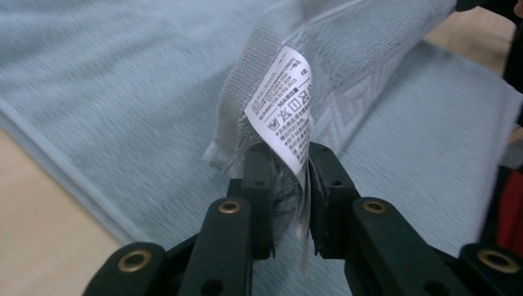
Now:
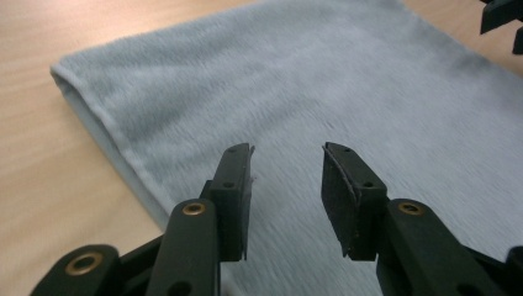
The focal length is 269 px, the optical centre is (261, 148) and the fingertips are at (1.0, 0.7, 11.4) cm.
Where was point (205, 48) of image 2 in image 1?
[73, 1]
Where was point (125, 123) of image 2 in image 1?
out of view
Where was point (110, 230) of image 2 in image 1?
out of view
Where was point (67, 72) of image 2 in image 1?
out of view
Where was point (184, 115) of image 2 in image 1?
[42, 50]
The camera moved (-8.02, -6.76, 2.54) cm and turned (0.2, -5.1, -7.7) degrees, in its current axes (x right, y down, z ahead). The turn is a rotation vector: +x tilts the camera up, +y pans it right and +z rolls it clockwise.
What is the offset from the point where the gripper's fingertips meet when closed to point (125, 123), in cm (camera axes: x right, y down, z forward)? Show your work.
In image 1: out of view, so can't triangulate
Depth: about 15.7 cm
Right of the camera = (x - centre x) * depth / focal length = (125 - 261) * 15.7 / 269 = -7.9 cm
Down from the camera = (y - centre y) * depth / focal length = (123 - 148) * 15.7 / 269 = -1.5 cm
From the fingertips = (right, down, depth) - fingertips = (-7.9, -1.5, 15.7) - (1.0, 0.7, 11.4) = (-8.9, -2.2, 4.3) cm
Would closing now pinch that exact spot? no
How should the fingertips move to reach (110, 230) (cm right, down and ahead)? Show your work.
In image 1: out of view, so can't triangulate
Depth: about 13.3 cm
Right of the camera = (x - centre x) * depth / focal length = (110 - 261) * 13.3 / 269 = -7.5 cm
Down from the camera = (y - centre y) * depth / focal length = (230 - 148) * 13.3 / 269 = 4.1 cm
From the fingertips = (right, down, depth) - fingertips = (-7.5, 4.1, 13.3) - (1.0, 0.7, 11.4) = (-8.5, 3.4, 1.9) cm
Would closing now pinch that exact spot? no
